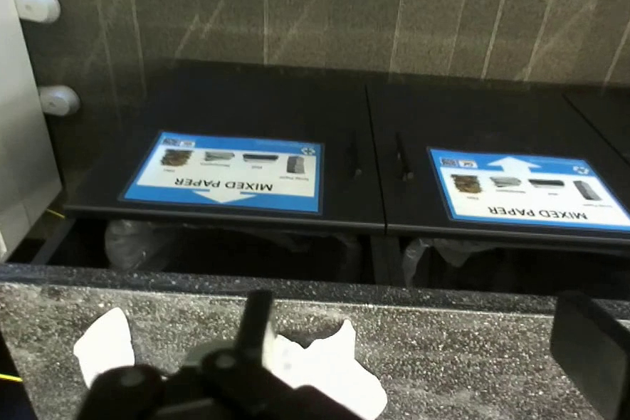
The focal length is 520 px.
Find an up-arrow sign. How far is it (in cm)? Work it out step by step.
Position in the image: (218, 194)
Edge pixels: (201, 196), (254, 196)
Apparent size = 254 - 201 = 53 px
True size ~ 7.6 cm
Depth = focal length * true size / apparent size = 520 * 7.6 / 53 = 74.6 cm
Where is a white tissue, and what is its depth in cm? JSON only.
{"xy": [104, 351], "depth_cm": 60.2}
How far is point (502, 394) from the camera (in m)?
0.629
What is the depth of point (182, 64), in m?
1.277
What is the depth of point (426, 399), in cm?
63.7
